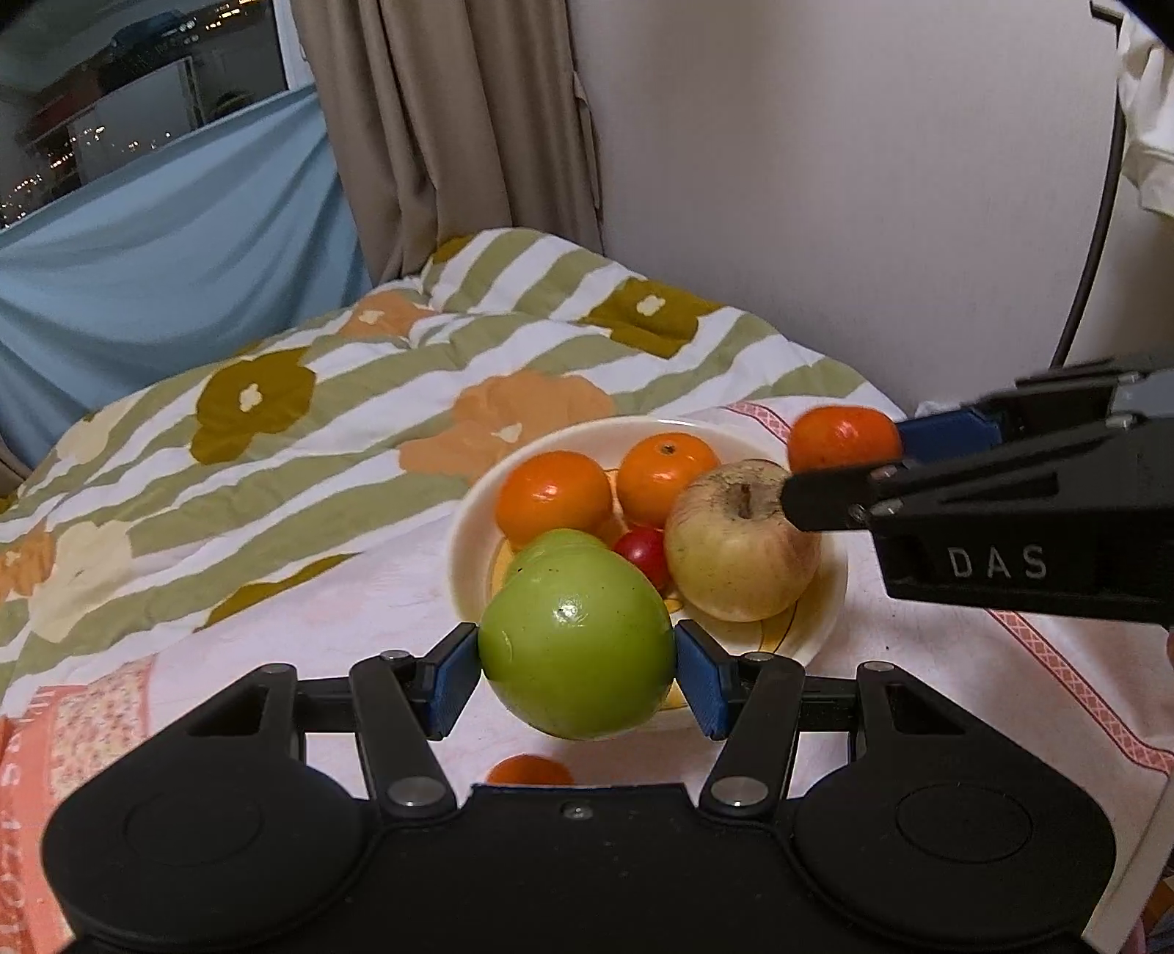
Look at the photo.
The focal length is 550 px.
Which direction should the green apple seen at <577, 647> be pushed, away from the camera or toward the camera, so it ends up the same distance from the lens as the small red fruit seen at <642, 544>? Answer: away from the camera
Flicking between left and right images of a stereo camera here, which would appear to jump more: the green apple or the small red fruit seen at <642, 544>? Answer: the green apple
